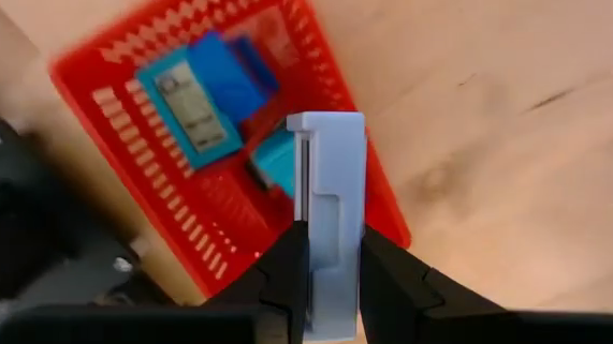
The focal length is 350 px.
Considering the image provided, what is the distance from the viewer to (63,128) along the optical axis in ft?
0.702

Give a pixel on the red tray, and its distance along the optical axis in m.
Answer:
(143,184), 0.169 m

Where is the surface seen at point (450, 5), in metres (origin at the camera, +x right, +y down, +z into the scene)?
(0.076, -0.088, 0.187)

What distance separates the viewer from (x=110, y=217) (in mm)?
236

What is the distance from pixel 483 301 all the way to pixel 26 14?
10.01 inches

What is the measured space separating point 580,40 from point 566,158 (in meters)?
0.068

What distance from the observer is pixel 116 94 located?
0.172 meters

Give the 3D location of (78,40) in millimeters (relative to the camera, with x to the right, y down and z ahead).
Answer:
(-131, -76, 195)

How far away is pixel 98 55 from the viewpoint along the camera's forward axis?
0.150 m

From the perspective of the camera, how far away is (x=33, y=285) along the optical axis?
19.3 cm

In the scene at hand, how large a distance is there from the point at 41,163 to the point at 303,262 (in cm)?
20.4

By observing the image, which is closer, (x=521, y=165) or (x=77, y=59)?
(x=77, y=59)

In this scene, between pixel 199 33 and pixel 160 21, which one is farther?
pixel 199 33

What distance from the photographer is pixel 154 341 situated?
3.5cm

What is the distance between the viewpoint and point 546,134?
0.693 ft

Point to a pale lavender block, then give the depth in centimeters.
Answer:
(327, 212), 9.1 centimeters

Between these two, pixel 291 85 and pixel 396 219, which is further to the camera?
pixel 291 85

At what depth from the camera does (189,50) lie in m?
0.168

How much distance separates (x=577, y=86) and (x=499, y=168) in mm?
60
